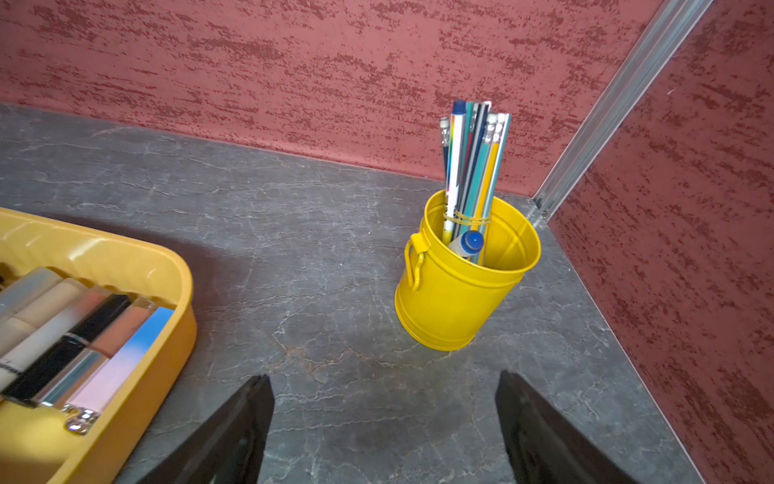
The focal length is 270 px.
the yellow bucket-shaped pen cup near (456, 293) forward distance from tips along the approach axis (inches): 4.1
L/R of the yellow bucket-shaped pen cup near (456, 293) w.r.t. gripper: right
